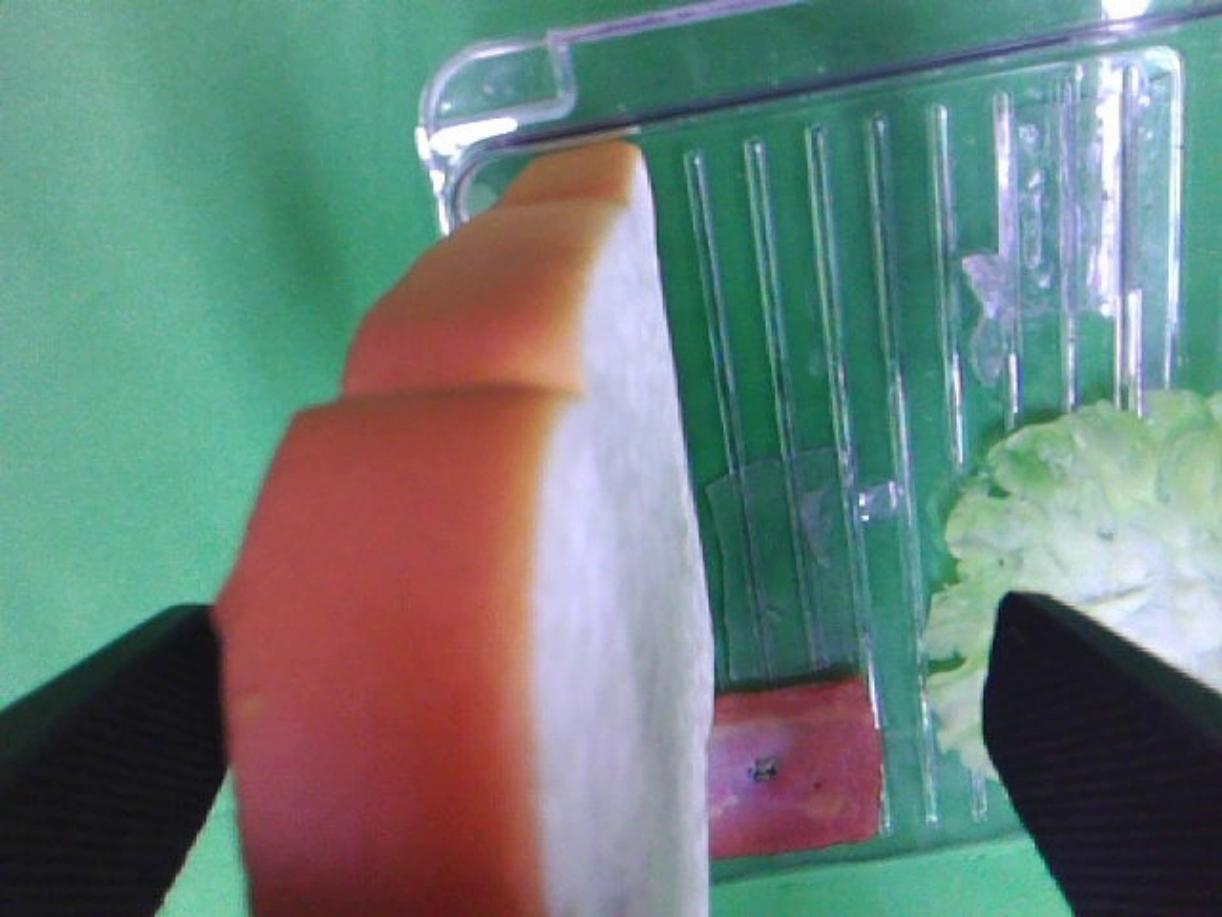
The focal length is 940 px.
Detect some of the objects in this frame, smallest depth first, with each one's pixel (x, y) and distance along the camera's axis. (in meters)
clear plastic container: [898, 237], 0.177 m
pale green lettuce: [1104, 511], 0.193 m
red rectangular block: [799, 767], 0.212 m

